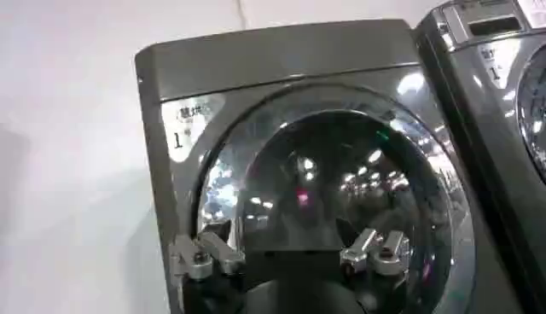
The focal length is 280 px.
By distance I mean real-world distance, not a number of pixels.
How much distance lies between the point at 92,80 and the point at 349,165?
43.15 inches

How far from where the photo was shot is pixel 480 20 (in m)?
0.66

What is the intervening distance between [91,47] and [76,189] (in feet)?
1.97

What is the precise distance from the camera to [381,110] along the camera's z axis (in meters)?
0.56

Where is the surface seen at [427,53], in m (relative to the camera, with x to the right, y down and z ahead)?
(0.380, -0.265, 0.690)

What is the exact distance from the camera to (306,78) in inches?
21.74

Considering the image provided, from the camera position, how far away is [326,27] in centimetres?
58.6

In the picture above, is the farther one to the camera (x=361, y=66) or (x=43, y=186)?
(x=43, y=186)

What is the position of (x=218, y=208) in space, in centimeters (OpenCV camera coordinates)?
(-9.3, 8.1, 47.7)

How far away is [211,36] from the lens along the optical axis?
1.811 ft

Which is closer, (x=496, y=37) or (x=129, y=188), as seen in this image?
(x=496, y=37)

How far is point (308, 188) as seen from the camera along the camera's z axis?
55.0 centimetres

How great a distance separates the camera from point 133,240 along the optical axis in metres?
0.99

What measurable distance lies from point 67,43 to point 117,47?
0.635ft

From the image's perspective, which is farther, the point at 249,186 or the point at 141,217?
the point at 141,217

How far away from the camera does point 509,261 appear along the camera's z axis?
21.74 inches

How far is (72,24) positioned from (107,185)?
729mm

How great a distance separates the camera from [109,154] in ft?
3.47

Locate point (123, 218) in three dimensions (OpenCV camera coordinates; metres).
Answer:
(-0.539, 0.205, 1.004)

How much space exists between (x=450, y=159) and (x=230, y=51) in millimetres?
477

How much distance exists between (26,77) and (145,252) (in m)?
0.84
